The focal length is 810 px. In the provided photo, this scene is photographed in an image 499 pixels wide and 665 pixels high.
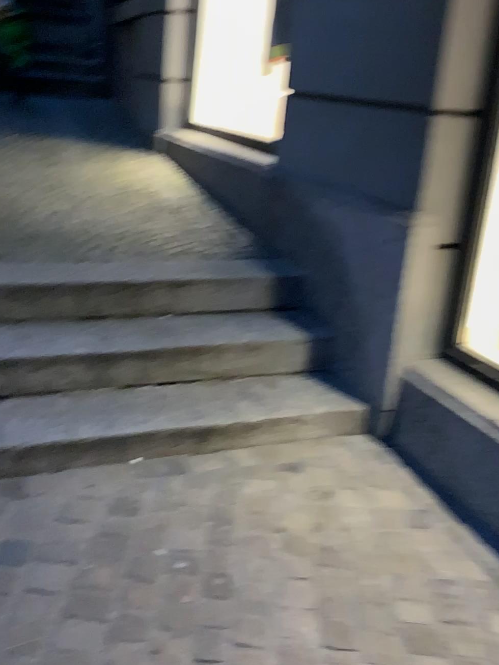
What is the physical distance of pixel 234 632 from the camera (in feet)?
6.03

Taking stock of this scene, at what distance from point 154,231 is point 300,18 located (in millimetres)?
1271

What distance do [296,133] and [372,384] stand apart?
0.91 meters

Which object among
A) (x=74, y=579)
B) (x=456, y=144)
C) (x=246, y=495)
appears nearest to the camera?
(x=74, y=579)

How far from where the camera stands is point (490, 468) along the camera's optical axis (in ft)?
7.47

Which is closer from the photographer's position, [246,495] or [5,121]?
[246,495]

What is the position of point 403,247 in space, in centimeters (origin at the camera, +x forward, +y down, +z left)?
(272, -28, -51)

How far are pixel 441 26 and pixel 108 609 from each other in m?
2.03

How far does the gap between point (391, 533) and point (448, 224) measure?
1.04 meters

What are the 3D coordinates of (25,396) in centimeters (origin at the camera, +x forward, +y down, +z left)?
(260, 21, 73)

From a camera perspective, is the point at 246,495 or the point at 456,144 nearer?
the point at 246,495

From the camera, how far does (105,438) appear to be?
8.27 ft

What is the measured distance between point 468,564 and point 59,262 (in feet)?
5.65

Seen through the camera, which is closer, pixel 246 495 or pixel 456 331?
pixel 246 495

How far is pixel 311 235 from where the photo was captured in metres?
2.76

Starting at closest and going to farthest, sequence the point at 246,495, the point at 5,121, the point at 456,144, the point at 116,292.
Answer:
the point at 246,495 < the point at 456,144 < the point at 116,292 < the point at 5,121

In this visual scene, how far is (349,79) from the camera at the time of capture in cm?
272

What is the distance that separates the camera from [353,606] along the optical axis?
1.97 meters

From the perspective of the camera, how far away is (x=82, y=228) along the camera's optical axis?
372 cm

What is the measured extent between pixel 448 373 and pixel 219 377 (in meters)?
0.78

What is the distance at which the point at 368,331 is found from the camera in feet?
9.33

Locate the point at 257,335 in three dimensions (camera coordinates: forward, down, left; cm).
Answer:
(287, 1, -3)

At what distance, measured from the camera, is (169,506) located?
2294mm
